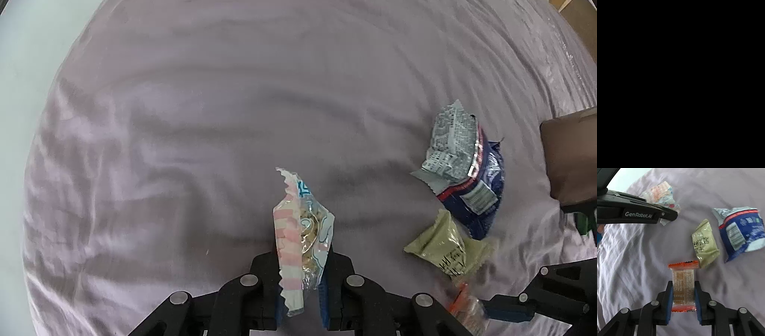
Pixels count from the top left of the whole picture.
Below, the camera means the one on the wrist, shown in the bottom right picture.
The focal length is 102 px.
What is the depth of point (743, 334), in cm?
4.1
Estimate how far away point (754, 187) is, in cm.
12.6
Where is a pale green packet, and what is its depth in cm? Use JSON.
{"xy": [705, 244], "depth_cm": 11.2}
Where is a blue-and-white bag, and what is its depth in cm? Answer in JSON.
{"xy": [742, 232], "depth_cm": 9.7}
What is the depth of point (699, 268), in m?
0.122
